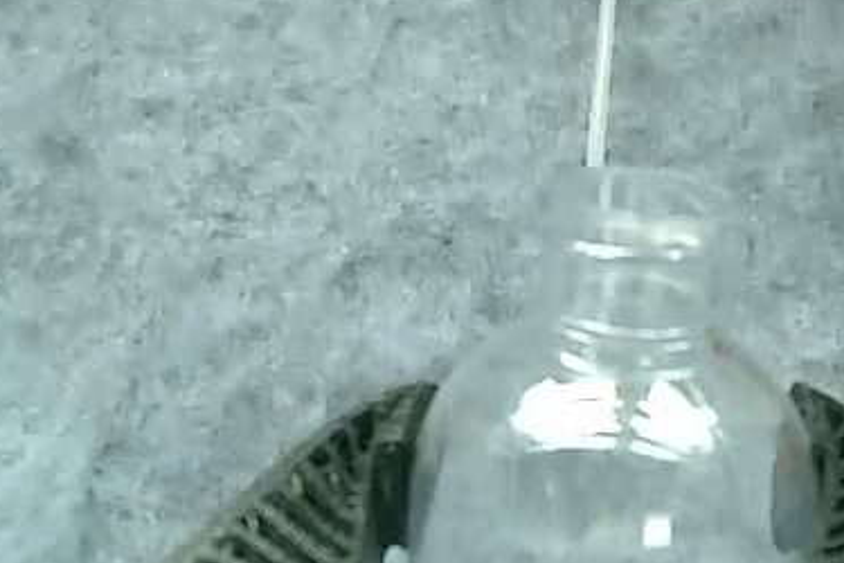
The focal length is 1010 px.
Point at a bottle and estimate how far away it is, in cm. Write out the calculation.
Position in the image: (611, 492)
Edge pixels: (415, 465), (809, 465)
Span in the image = 809 - 415 = 394 px
Physical span ≈ 4.4 cm
Distance from the camera = focal length * physical span / span in the image = 1010 * 4.4 / 394 = 11.3 cm
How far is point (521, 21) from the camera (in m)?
0.220
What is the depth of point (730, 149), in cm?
20.0
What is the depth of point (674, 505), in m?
0.108
